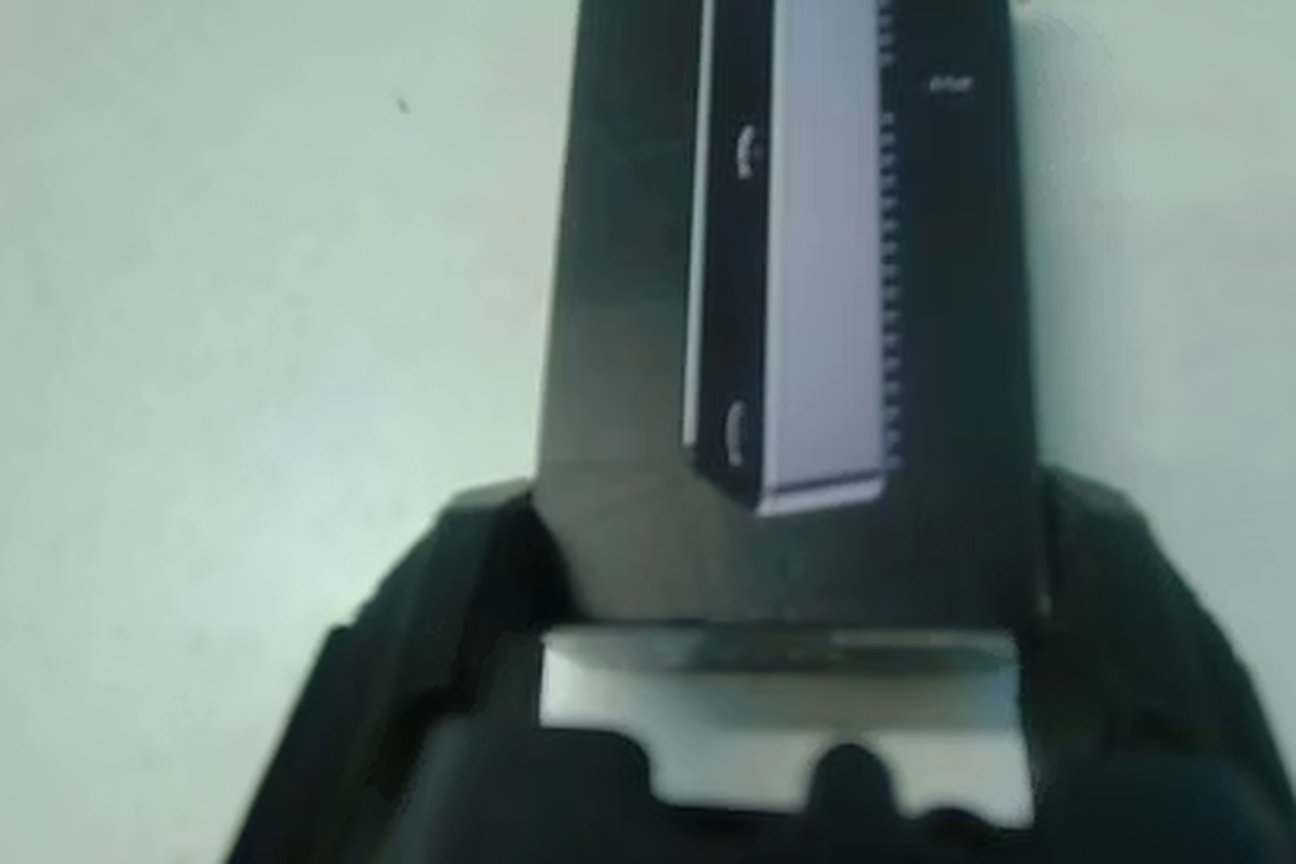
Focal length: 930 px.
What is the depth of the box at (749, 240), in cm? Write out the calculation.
Actual size ≈ 5.5 cm
Opposite edges: (560, 247), (1020, 232)
Apparent size = sqrt((1020 - 560)^2 + (247 - 232)^2) = 460 px
Depth = focal length * actual size / apparent size = 930 * 5.5 / 460 = 11.1 cm
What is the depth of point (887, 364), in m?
0.104
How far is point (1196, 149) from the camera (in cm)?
13.9
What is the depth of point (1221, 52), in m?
0.144
